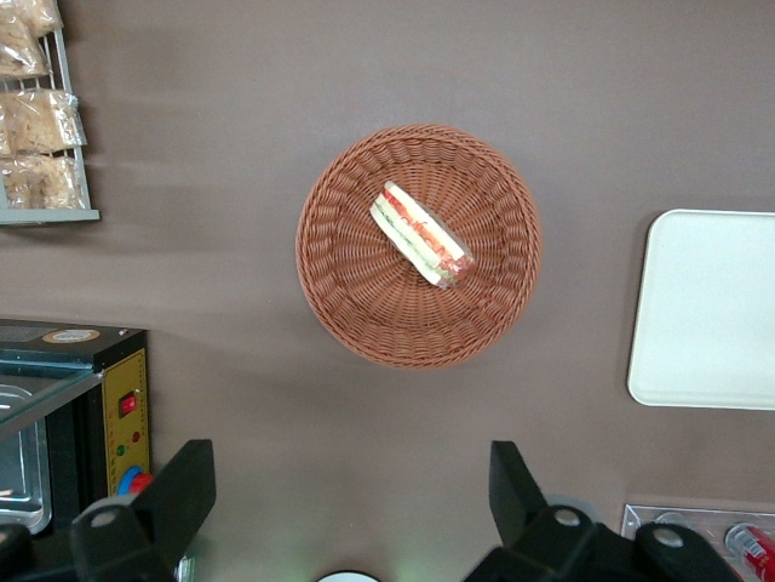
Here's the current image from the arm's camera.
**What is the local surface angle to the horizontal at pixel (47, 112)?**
about 5 degrees

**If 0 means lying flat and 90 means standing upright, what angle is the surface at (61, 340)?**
about 89 degrees

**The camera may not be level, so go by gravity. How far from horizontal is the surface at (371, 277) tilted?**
about 1 degree

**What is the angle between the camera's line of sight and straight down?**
about 10 degrees

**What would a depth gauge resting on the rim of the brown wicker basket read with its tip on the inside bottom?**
about 4.8cm

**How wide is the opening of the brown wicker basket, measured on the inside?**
about 27.5cm

